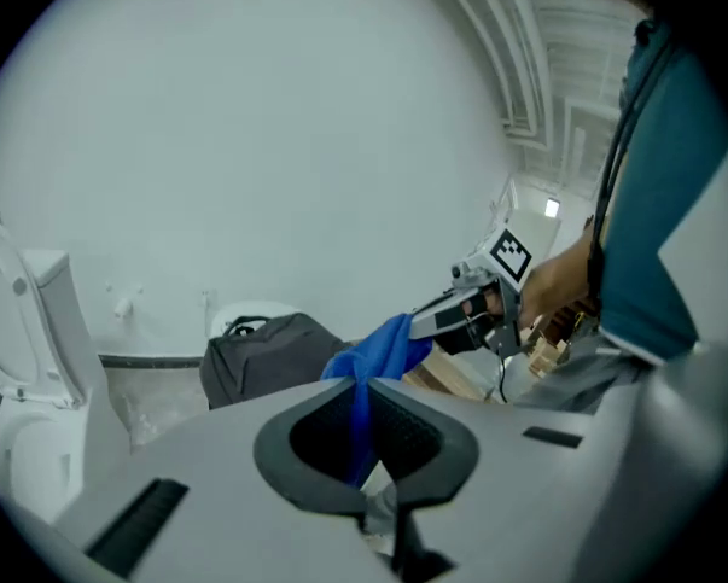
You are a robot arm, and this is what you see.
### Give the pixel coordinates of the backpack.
(269, 351)

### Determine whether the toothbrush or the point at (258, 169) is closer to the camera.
I can't spot any toothbrush.

